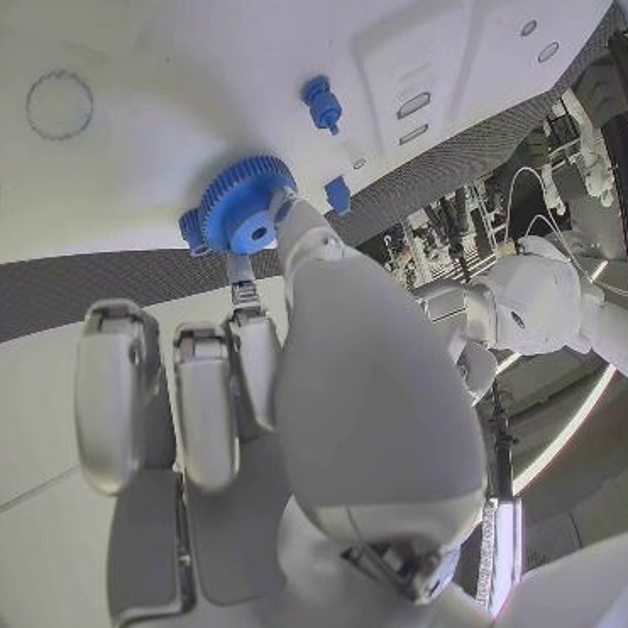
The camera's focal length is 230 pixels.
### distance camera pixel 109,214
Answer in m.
0.088

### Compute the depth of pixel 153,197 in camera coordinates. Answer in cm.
9.9

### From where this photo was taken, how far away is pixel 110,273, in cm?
14.8

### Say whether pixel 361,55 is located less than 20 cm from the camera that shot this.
yes

